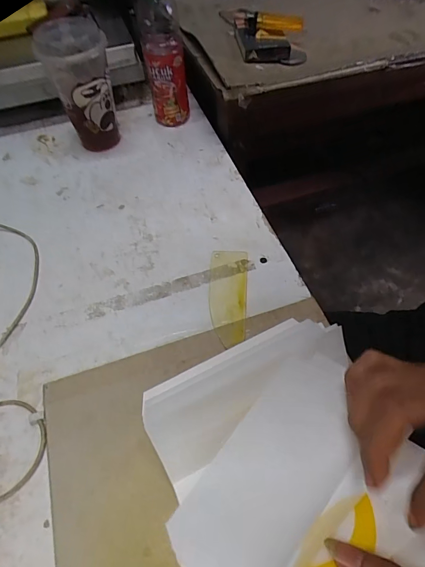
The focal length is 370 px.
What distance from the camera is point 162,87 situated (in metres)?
0.546

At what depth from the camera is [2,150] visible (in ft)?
1.882

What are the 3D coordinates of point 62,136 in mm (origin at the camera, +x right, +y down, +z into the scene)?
(-242, -238, 592)

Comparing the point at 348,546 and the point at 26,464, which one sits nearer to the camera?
the point at 348,546

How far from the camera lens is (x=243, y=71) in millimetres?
506

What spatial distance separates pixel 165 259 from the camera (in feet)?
1.397

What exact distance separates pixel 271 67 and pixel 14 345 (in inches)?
19.02

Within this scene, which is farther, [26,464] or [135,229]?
[135,229]

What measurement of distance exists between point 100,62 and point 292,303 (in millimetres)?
421

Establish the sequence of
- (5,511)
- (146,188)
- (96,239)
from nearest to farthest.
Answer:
(5,511)
(96,239)
(146,188)

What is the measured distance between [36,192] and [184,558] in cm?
48.7

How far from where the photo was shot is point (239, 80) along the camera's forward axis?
48.5cm

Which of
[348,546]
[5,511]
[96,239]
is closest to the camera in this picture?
[348,546]

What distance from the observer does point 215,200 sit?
479mm

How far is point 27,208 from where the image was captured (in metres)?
0.488

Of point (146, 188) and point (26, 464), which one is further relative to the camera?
point (146, 188)

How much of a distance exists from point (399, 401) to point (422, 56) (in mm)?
534

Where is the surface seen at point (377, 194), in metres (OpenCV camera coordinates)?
(0.632, -0.341, 1.402)

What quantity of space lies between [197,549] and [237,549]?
0.020 m

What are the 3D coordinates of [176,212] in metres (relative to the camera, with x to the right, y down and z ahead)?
(-0.047, -0.092, 0.476)

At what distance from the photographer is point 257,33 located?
1.754 feet

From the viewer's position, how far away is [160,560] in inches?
10.40

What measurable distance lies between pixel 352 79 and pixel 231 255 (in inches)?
12.53
